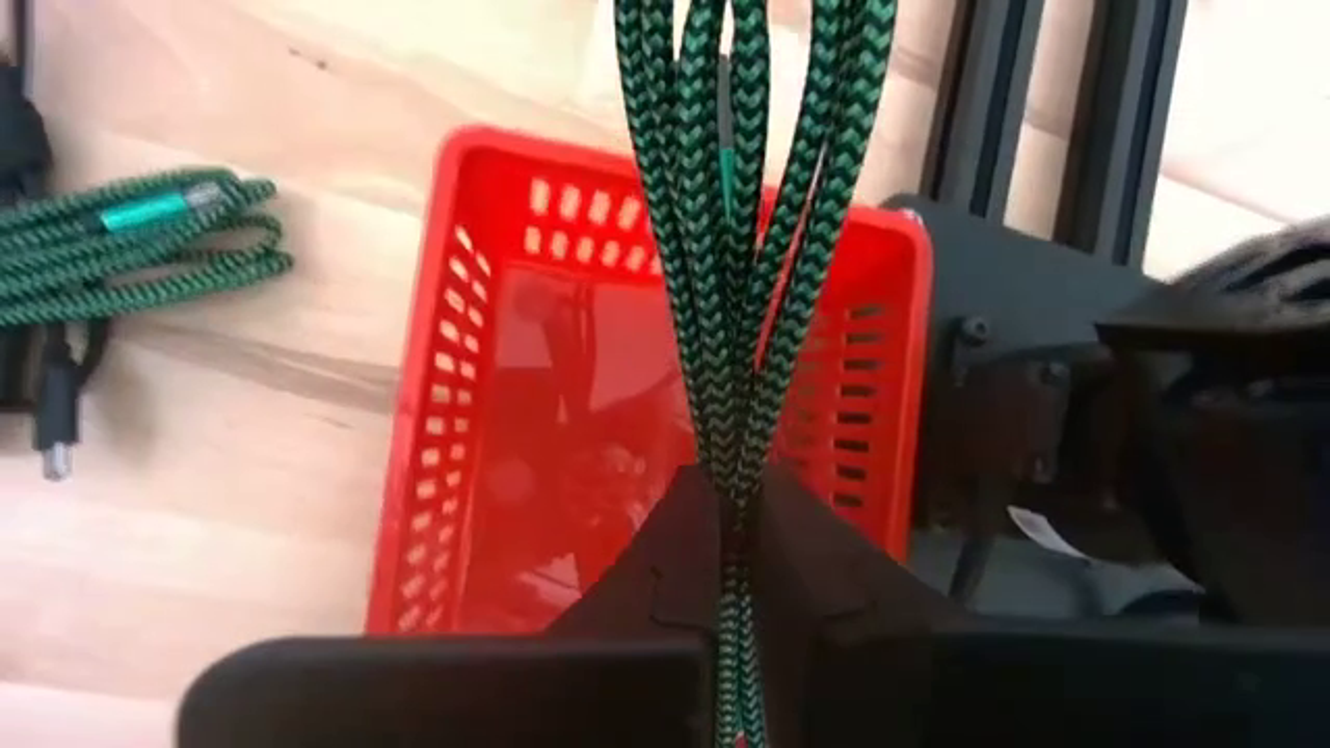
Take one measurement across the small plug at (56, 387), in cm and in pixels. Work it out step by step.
Real size ~ 3.5 cm
Edge pixels: (56, 337), (56, 481)
Apparent size = 481 - 337 = 144 px
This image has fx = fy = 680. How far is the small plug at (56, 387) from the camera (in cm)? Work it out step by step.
Depth = focal length * real size / apparent size = 680 * 3.5 / 144 = 16.5 cm
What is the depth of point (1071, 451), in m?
0.14
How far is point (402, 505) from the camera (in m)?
0.13
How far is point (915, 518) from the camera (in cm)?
19.1
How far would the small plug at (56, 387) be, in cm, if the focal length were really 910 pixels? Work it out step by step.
Depth = focal length * real size / apparent size = 910 * 3.5 / 144 = 22.1 cm
